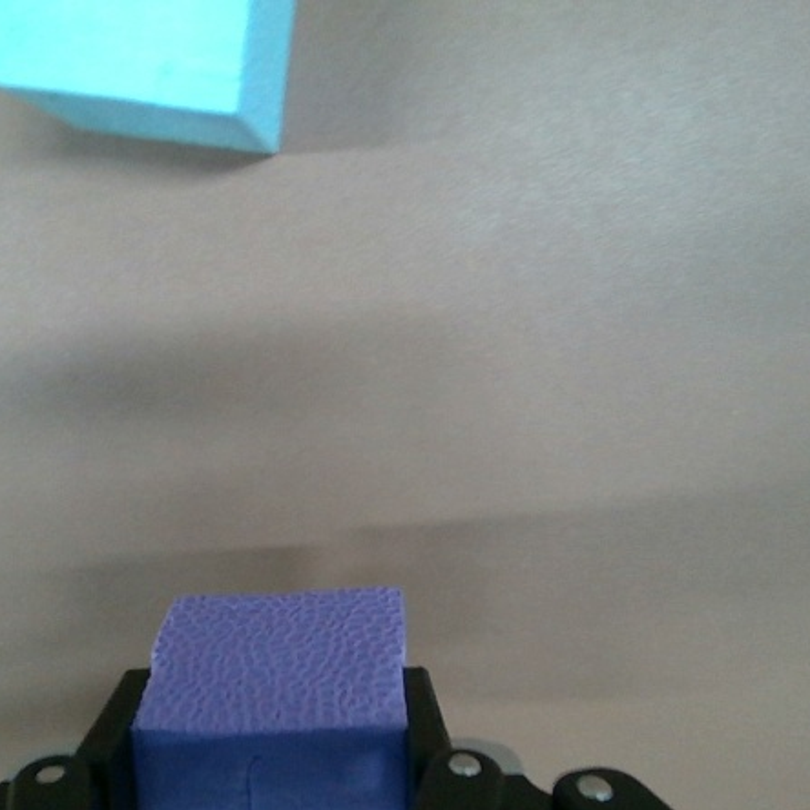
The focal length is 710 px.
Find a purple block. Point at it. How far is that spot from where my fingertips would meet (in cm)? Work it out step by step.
Where the fingertips would meet: pixel (277, 697), depth ≈ 16.4 cm
Purple block: pixel (272, 719), depth ≈ 12.6 cm
Forward = object depth − fingertip depth = 12.6 − 16.4 = -3.8 cm
Right of the fingertips ≈ 0.2 cm
Down from the fingertips ≈ -1.0 cm
Straight-line distance = √(forward² + right² + down²) = √((-3.8)² + 0.2² + (-1.0)²) = 3.9 cm
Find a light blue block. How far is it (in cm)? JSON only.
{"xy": [186, 72], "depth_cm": 16.0}
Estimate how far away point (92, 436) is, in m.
0.244
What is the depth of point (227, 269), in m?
0.227
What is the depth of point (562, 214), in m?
0.214
